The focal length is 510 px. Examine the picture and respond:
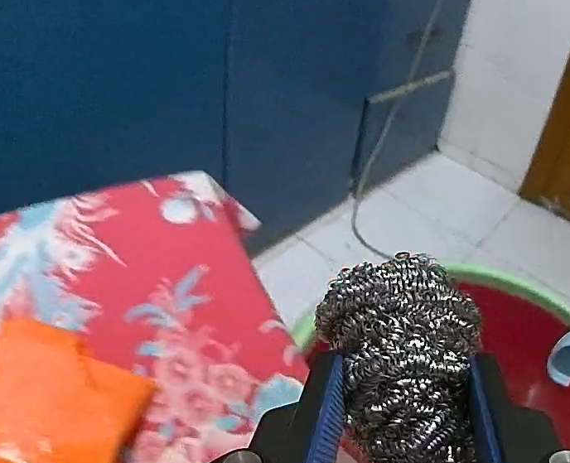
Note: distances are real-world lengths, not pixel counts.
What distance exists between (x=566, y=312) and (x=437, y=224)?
92.2 centimetres

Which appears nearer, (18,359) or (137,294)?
(18,359)

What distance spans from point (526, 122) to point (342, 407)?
131.3 centimetres

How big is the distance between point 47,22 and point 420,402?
0.582 metres

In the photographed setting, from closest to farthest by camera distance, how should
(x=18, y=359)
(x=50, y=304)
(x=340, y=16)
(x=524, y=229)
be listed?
(x=18, y=359) → (x=50, y=304) → (x=340, y=16) → (x=524, y=229)

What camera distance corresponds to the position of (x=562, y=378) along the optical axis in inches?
5.56

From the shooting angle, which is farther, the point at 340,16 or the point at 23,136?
the point at 340,16

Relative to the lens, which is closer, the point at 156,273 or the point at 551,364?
the point at 551,364

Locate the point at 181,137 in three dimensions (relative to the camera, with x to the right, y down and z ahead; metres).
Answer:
(-0.162, -0.140, 0.764)

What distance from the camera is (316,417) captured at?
9.0 centimetres

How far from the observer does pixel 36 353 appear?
0.216 metres

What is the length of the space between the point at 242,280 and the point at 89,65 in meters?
0.435

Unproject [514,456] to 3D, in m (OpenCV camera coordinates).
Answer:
(0.037, 0.038, 0.073)

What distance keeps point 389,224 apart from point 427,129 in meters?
0.328

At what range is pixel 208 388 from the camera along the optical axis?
0.238m

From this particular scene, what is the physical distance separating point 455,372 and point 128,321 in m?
0.203

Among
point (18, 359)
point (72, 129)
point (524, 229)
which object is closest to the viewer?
point (18, 359)

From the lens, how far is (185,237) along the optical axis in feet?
1.046

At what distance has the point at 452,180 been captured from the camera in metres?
1.361

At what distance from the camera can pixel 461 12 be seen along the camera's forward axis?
1.150 m

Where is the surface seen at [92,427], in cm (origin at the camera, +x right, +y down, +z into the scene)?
(-8.5, 8.0, 19.4)

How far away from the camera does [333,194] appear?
1182mm

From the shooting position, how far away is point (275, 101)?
0.870 meters
